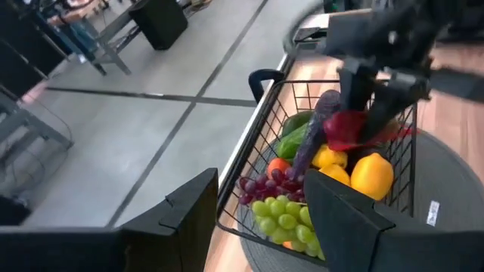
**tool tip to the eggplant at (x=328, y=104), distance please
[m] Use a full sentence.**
The straight-line distance between the gripper tips and the eggplant at (x=328, y=104) is 0.286 meters.

